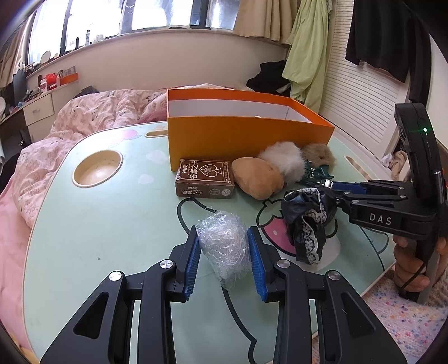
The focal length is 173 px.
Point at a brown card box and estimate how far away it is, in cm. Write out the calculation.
Pixel: (205, 179)
Edges: (175, 177), (233, 180)
Apparent size = sqrt((233 - 175)^2 + (180 - 177)^2) = 58 px
Actual size: about 5.5 cm
Depth = focal length * actual size / apparent size = 173 * 5.5 / 58 = 16.4 cm
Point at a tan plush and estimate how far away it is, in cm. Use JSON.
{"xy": [258, 177], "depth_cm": 16.3}
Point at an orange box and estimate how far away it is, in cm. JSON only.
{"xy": [246, 131], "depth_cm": 17.8}
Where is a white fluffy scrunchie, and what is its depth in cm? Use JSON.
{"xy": [283, 159], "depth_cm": 18.2}
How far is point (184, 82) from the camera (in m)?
1.18
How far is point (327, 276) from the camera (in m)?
0.06
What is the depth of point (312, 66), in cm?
76.5
